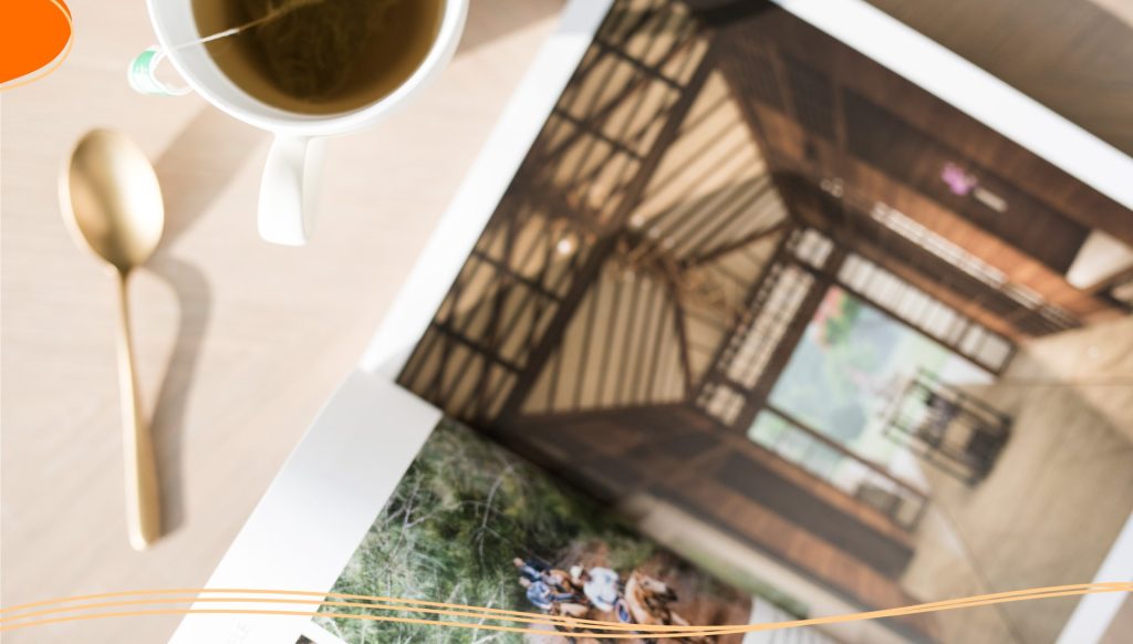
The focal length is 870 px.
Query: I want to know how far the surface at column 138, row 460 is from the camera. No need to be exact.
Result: 11 in
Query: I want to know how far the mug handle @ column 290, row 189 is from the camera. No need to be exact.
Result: 9 in
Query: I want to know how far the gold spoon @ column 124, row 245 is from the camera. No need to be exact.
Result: 12 in
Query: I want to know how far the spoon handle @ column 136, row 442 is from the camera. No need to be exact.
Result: 11 in
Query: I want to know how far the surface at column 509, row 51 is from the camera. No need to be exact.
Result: 12 in
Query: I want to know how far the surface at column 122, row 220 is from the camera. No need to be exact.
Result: 12 in
